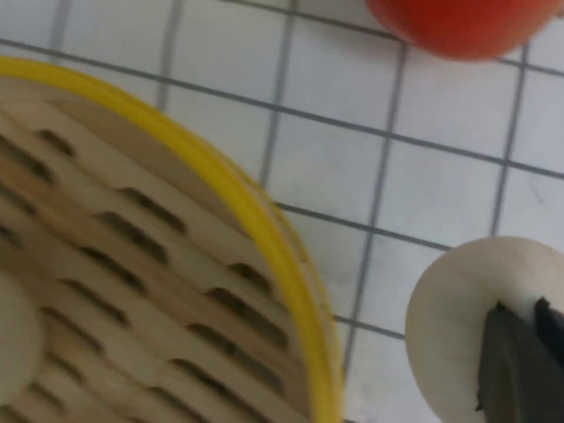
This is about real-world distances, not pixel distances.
Between the spot at pixel x=333, y=57 and the spot at pixel x=330, y=92, what's the distance? Answer in a sentence. The segment joining the spot at pixel x=333, y=57 and the spot at pixel x=330, y=92 has a length of 1.5 cm.
Between the spot at pixel x=358, y=232 and the spot at pixel x=175, y=300, what's the distance? Answer in a sentence. The segment joining the spot at pixel x=358, y=232 and the spot at pixel x=175, y=300 has a length of 7.7 cm.
Between the spot at pixel x=130, y=309 and the spot at pixel x=482, y=92, what's the distance? Answer in a sentence. The segment joining the spot at pixel x=130, y=309 and the spot at pixel x=482, y=92 has a length of 16.2 cm.
